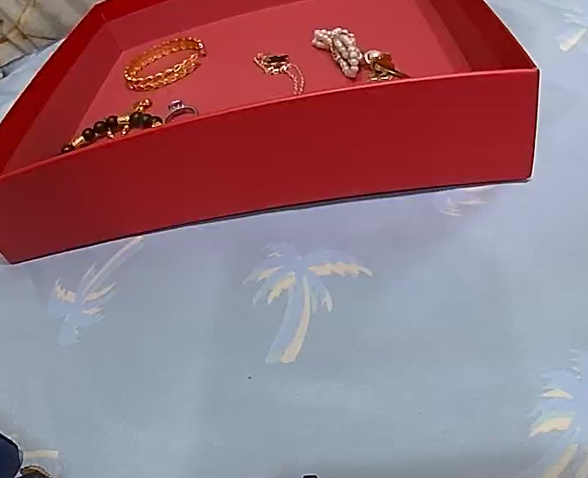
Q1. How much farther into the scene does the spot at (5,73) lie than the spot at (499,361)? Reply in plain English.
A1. Approximately 42.4 centimeters.

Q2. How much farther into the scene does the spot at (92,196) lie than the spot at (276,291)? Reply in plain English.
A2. Approximately 2.9 centimeters.

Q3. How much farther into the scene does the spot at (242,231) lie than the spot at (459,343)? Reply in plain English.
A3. Approximately 6.3 centimeters.

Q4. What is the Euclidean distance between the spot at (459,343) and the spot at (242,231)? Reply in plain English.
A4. They're about 9.9 centimeters apart.

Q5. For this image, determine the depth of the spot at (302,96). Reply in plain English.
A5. The depth is 17.9 centimeters.

